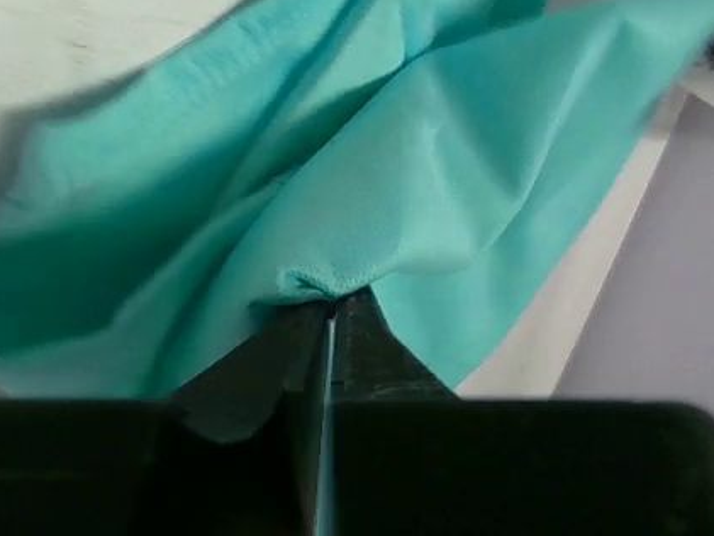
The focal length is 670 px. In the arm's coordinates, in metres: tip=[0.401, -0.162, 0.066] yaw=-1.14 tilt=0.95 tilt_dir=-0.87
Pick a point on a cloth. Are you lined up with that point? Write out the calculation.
Cloth: at (406, 143)
Going straight down, the gripper lands at: (239, 240)
Offset right in the image ≈ 0.047 m
Offset up in the image ≈ 0.011 m
Image right, in the arm's axes = (cos(yaw), sin(yaw)) = (cos(-1.14), sin(-1.14)) = (0.418, -0.909)
Image up, in the arm's axes = (-sin(yaw), cos(yaw)) = (0.909, 0.418)
Move = offset right * image right + offset up * image up = 0.047 * (0.418, -0.909) + 0.011 * (0.909, 0.418) = (0.030, -0.038) m
New position = tip + move = (0.401, -0.162) + (0.030, -0.038) = (0.431, -0.200) m
Length of the move = sqrt(0.030^2 + (-0.038)^2) = 0.048 m
Lined up (within 0.02 m)? 0.048 >= 0.02, so no
